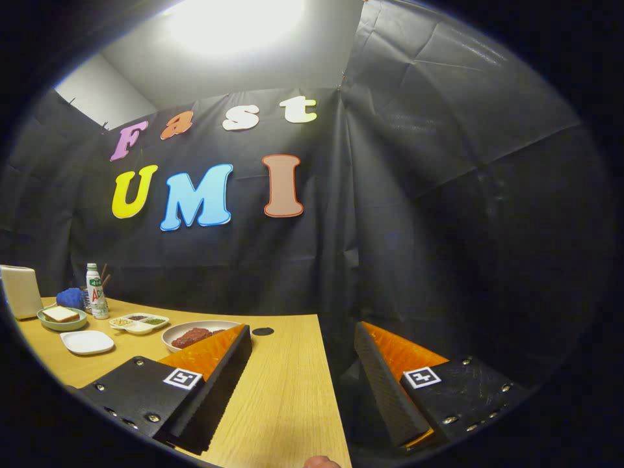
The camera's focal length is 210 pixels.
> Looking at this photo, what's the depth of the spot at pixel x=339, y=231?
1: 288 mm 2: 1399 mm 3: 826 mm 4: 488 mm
3
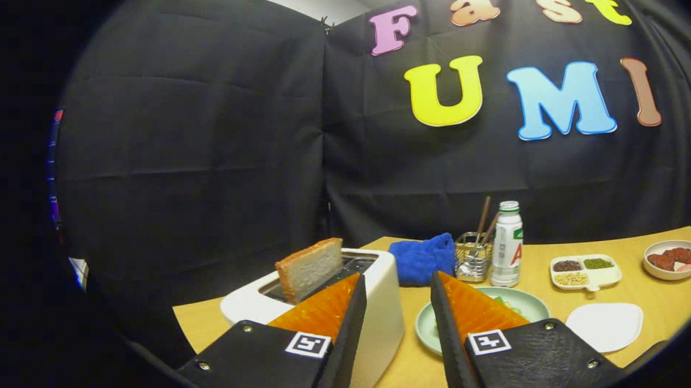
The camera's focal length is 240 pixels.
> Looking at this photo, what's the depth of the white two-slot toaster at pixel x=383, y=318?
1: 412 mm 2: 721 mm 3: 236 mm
3
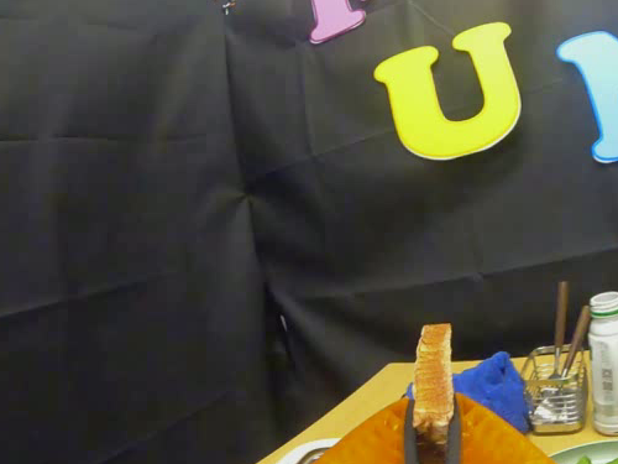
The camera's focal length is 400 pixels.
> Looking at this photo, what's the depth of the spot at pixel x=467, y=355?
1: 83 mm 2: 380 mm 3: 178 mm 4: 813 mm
4
